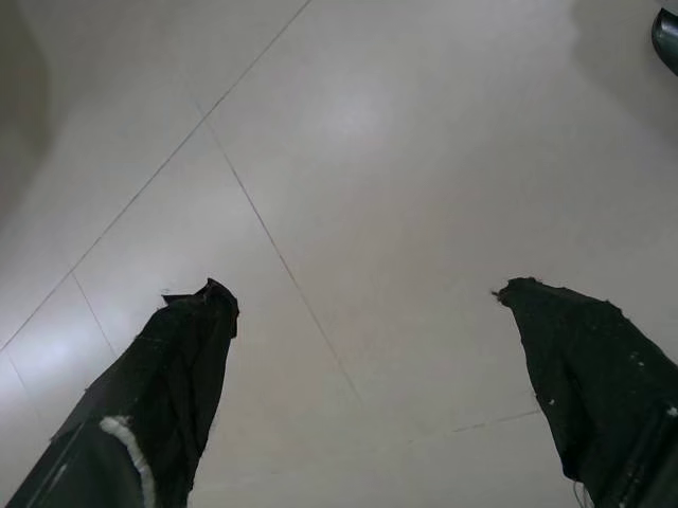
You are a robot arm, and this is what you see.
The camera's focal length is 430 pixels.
Need to know if pixel (x=387, y=170) is further from the camera than pixel (x=572, y=26). -> yes
Distance from pixel (x=572, y=26) to pixel (x=96, y=225)? No need to be exact. -> about 91 centimeters
Please report the distance between the lens and pixel (x=565, y=67). No need to be exact. -> about 43 centimeters
Which lies at a shorter distance from the camera: pixel (x=96, y=225) or pixel (x=659, y=385)? -> pixel (x=659, y=385)
Is pixel (x=325, y=218) more than 130 centimeters from where the picture was taken? -> no
What depth does the camera see pixel (x=160, y=174) at? No need to be exact. -> about 78 centimeters
How far apart, point to point, are pixel (x=160, y=174) and pixel (x=325, y=218)? No need to be exact. -> about 37 centimeters
